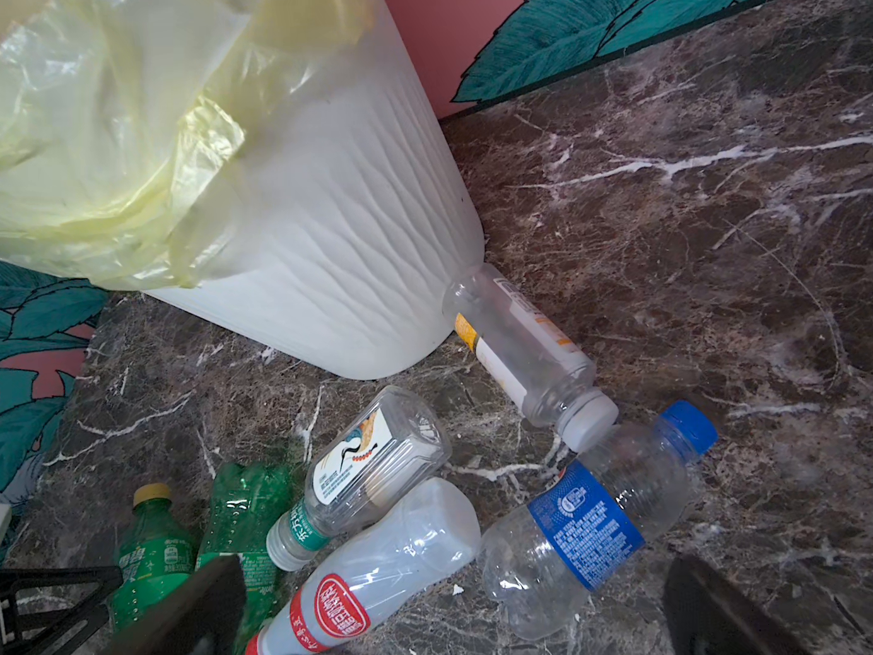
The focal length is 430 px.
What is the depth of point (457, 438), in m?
0.347
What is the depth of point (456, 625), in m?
0.295
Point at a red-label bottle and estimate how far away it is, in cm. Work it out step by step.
Position in the image: (374, 575)
Edges: (332, 552), (385, 620)
Span in the image = √((385 - 332)² + (620 - 552)²) = 86 px
Actual span ≈ 5.5 cm
Depth = focal length × actual span / span in the image = 430 × 5.5 / 86 = 27.5 cm
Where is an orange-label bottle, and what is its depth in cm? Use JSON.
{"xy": [526, 344], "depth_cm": 29.1}
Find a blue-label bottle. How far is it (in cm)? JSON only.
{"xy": [590, 521], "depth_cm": 23.3}
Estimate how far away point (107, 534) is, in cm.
47.9
